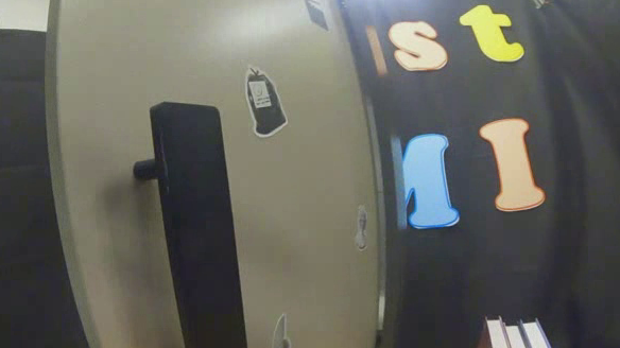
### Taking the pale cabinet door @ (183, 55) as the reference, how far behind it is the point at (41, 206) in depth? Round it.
About 0.70 m.

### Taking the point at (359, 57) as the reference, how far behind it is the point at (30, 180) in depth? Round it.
About 0.48 m.

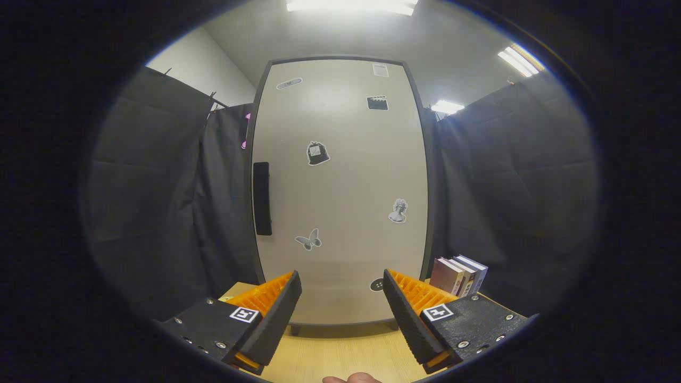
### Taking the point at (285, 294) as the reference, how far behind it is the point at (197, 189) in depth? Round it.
About 0.68 m.

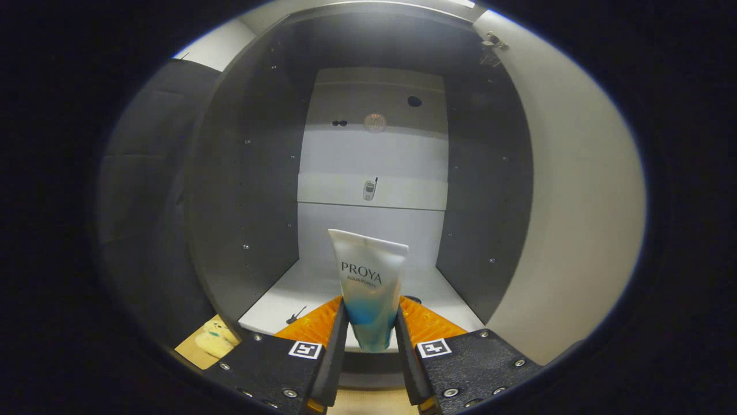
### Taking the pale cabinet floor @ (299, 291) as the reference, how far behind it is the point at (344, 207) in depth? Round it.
About 0.12 m.

